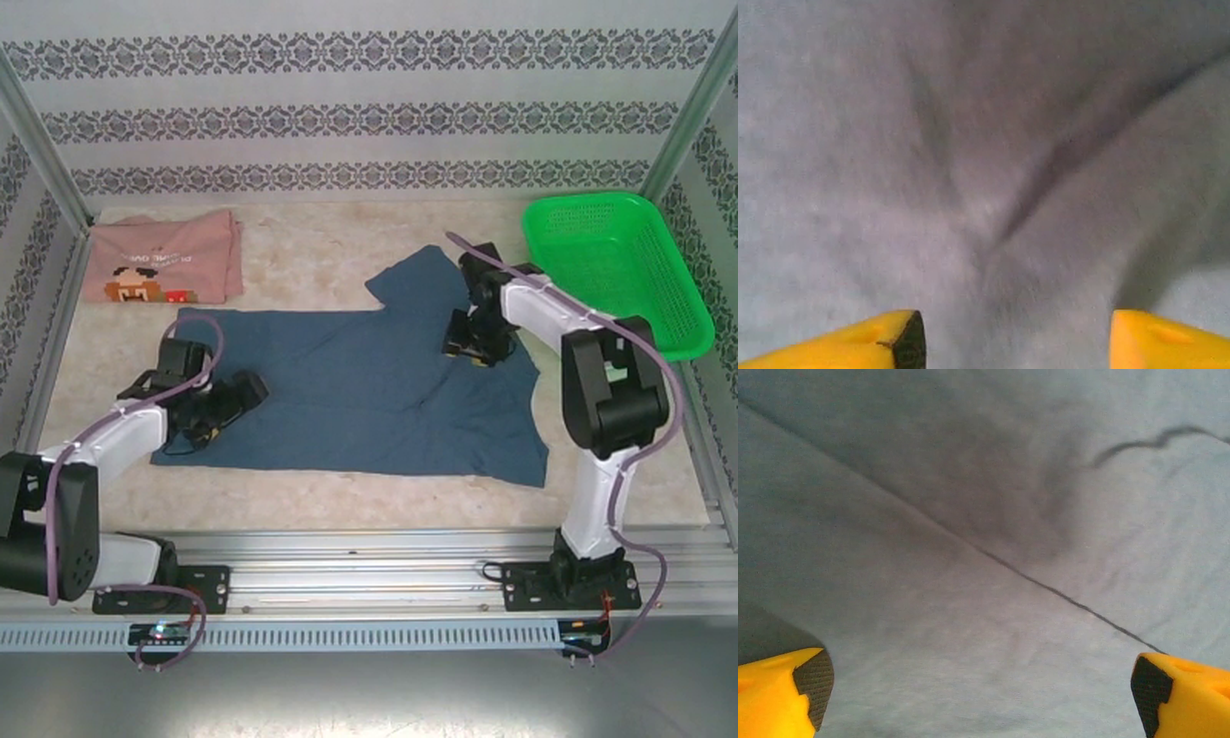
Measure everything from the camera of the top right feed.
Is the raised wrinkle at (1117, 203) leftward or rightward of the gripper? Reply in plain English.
Aligning the TCP with the raised wrinkle at (1117, 203) requires a shift to the right.

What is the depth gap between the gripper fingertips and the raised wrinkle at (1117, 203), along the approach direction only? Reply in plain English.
Along the gripper's pointing direction, the raised wrinkle at (1117, 203) lies ahead of the fingertips by 2.2 centimeters.

